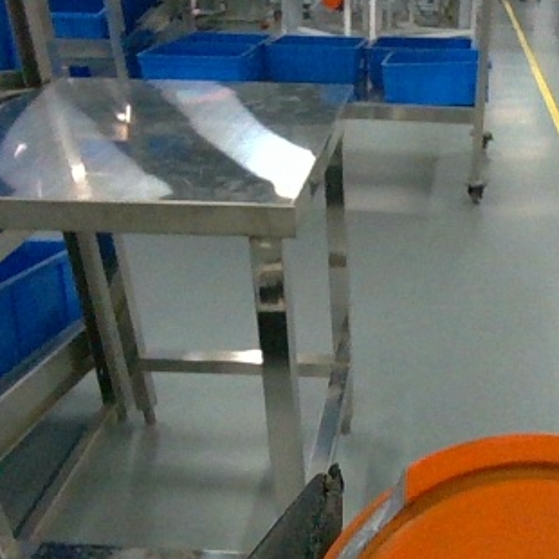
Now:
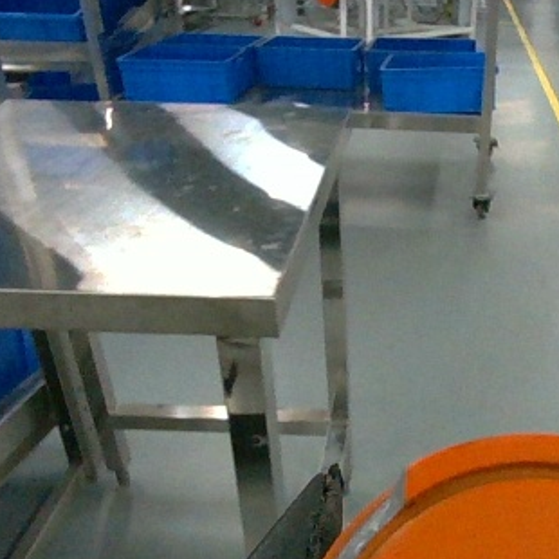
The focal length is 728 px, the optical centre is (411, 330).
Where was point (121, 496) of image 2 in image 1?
[149, 433]
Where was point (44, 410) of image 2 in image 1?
[83, 354]
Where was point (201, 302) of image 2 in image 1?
[237, 210]
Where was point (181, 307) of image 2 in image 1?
[222, 215]
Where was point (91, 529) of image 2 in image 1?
[123, 459]
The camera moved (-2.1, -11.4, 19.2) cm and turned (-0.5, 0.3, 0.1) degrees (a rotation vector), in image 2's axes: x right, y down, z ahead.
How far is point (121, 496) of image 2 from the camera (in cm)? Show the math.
In image 1: (149, 433)
Lens distortion: small
Corrected for the turn = (149, 433) rotated by (0.5, -0.3, -0.1) degrees = (145, 427)
Parallax in y = 427 - 496 = -69 px
Pixels from centre = 427 - 330 = 97 px
Depth = (focal length × move down - pixels from centre × move ahead) / parallax = (728 × (-11.4) - 97 × 19.2) / (-69) = (-8299.2 - 1862.4) / (-69) = -10161.6 / (-69) = 147.3 cm
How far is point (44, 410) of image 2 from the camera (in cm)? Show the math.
In image 1: (83, 354)
Lens distortion: small
Corrected for the turn = (83, 354) rotated by (0.5, -0.3, -0.1) degrees = (79, 348)
Parallax in y = 348 - 410 = -62 px
Pixels from centre = 348 - 330 = 18 px
Depth = (focal length × move down - pixels from centre × move ahead) / parallax = (728 × (-11.4) - 18 × 19.2) / (-62) = (-8299.2 - 345.6) / (-62) = -8644.8 / (-62) = 139.4 cm
